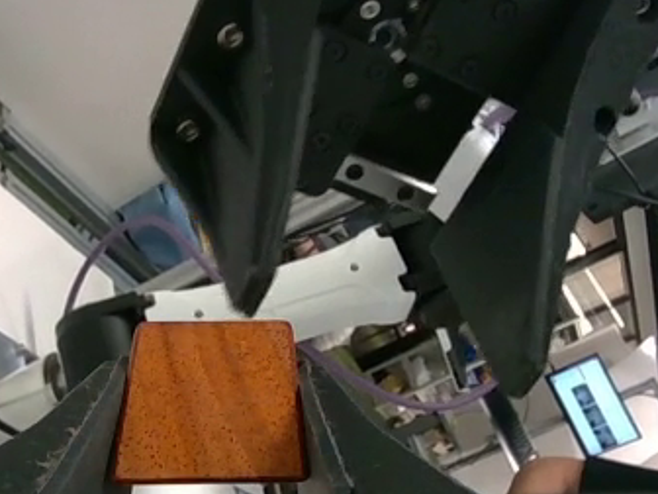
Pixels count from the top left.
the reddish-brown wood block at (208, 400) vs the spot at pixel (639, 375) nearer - The reddish-brown wood block at (208, 400)
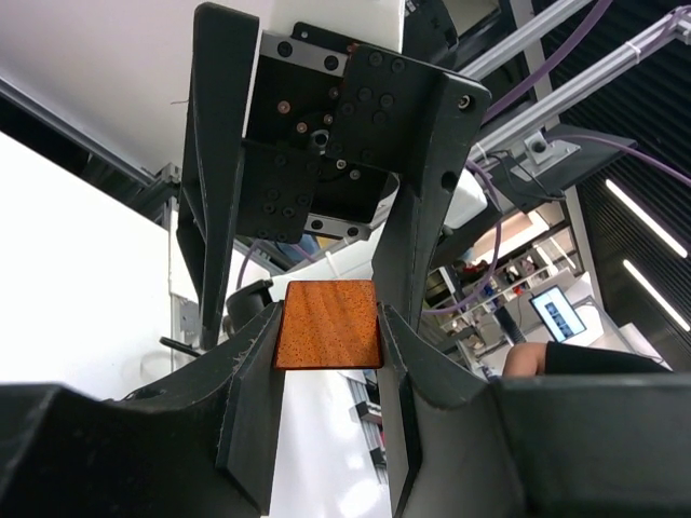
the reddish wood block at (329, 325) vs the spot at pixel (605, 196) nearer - The reddish wood block at (329, 325)
